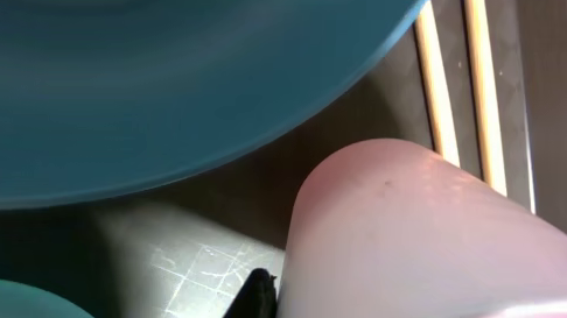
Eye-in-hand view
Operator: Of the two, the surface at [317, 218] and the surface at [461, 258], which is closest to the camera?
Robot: the surface at [461, 258]
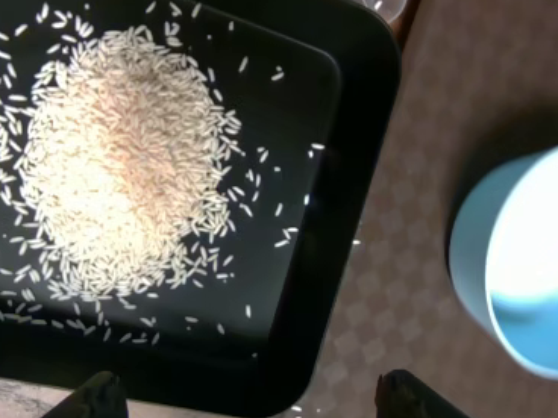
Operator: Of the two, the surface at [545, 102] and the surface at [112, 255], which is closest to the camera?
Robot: the surface at [112, 255]
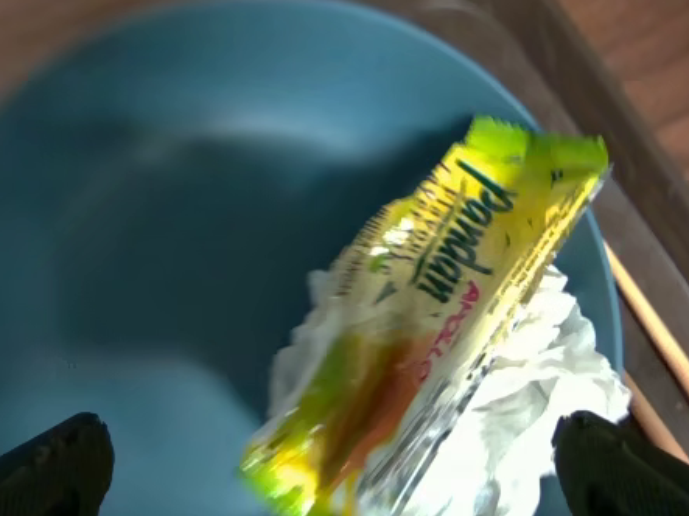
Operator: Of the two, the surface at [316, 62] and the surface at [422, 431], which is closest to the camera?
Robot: the surface at [422, 431]
